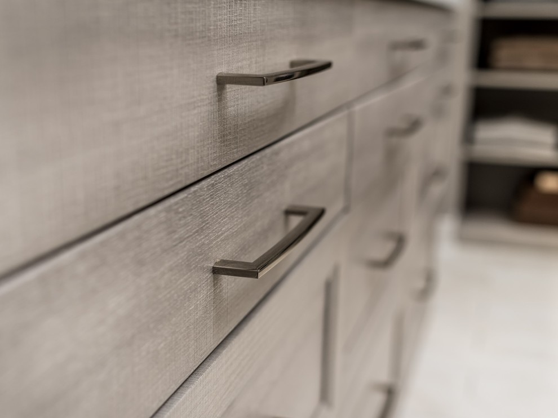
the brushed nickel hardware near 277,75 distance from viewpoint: 67.5 centimeters
